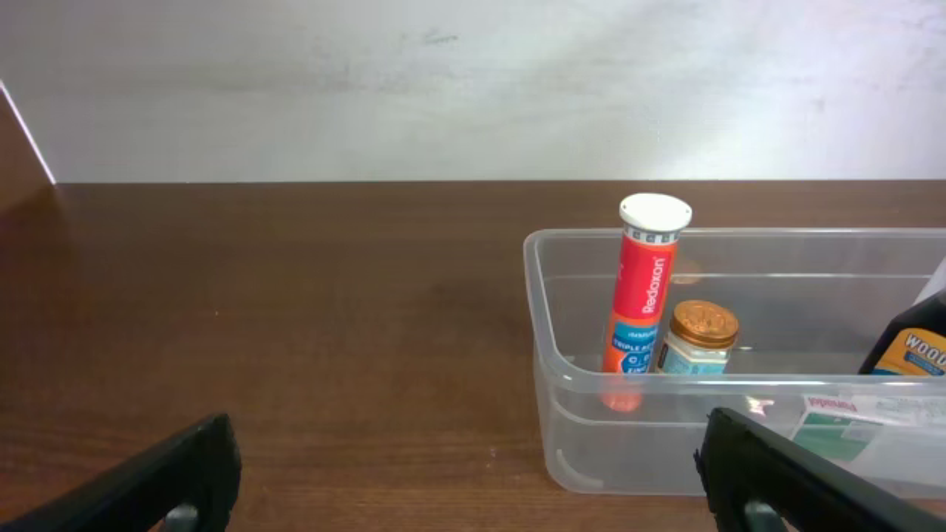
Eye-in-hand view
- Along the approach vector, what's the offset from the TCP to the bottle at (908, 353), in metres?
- 0.158 m
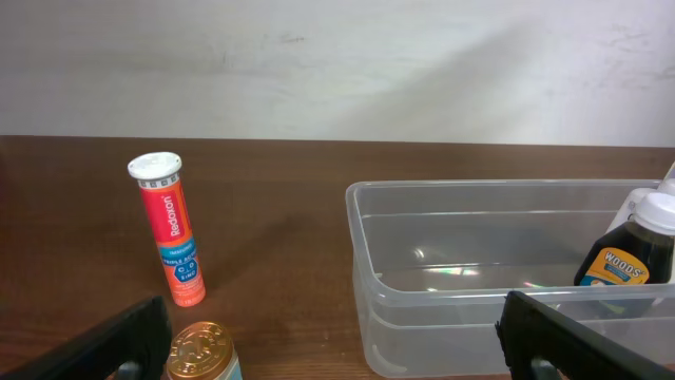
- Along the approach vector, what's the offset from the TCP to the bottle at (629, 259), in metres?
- 0.156 m
